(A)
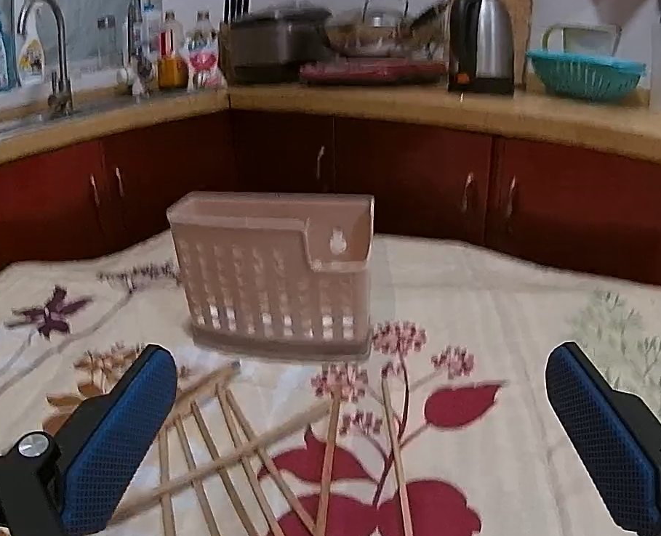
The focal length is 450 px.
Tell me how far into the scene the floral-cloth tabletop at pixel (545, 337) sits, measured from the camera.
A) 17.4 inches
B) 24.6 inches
A

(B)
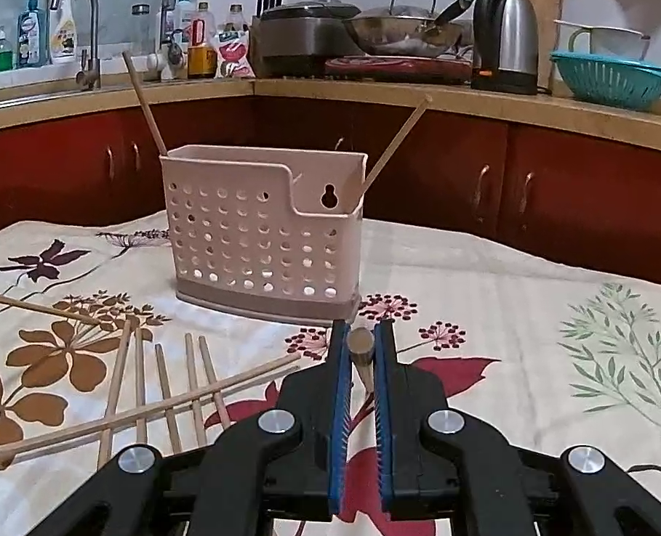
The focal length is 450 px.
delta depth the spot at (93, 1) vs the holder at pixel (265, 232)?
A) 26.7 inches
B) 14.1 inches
A

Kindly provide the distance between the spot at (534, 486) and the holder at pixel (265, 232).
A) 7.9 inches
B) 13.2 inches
B

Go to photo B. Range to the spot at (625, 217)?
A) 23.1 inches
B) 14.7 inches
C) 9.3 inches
A

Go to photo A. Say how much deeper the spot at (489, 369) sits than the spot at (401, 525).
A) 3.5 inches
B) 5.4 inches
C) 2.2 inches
B

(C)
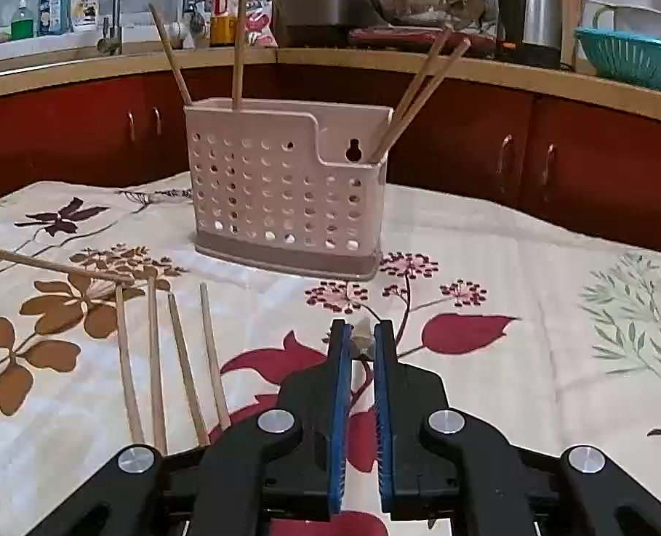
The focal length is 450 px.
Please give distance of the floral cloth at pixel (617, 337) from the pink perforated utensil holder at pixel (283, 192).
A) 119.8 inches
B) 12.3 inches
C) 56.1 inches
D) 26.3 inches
B

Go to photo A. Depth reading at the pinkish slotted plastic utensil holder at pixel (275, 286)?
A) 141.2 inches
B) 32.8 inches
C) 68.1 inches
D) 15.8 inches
D

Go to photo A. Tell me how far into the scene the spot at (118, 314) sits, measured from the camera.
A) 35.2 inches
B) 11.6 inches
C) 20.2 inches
C

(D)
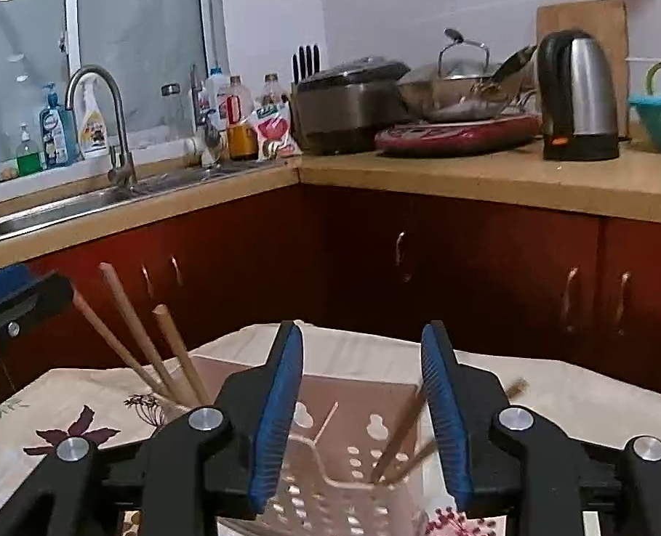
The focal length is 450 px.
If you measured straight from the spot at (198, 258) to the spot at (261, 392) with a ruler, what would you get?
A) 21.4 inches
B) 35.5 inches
B

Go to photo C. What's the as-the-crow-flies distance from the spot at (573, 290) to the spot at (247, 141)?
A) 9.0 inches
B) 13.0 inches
B

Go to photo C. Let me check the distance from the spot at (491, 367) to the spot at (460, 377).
1.0 inches

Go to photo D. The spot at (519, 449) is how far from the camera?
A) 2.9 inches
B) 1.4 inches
A

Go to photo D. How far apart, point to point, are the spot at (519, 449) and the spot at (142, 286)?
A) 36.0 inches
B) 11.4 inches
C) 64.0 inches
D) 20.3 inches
A

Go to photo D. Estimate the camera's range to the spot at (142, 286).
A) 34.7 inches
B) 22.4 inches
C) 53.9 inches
A

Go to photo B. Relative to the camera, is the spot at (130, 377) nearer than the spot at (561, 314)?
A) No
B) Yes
B

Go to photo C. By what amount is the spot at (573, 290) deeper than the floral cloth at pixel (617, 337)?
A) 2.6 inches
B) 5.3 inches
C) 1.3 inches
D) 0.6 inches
A

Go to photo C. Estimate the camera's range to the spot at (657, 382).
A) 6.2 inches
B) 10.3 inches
B

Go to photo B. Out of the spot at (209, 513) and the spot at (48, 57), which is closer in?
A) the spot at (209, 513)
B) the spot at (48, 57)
A

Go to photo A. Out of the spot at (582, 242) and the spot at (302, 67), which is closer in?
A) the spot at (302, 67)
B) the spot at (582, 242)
B

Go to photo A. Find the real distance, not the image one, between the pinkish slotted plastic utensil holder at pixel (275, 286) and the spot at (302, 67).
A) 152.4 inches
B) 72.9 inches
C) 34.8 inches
C

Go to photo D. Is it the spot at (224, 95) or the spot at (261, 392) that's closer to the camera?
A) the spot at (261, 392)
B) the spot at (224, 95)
A

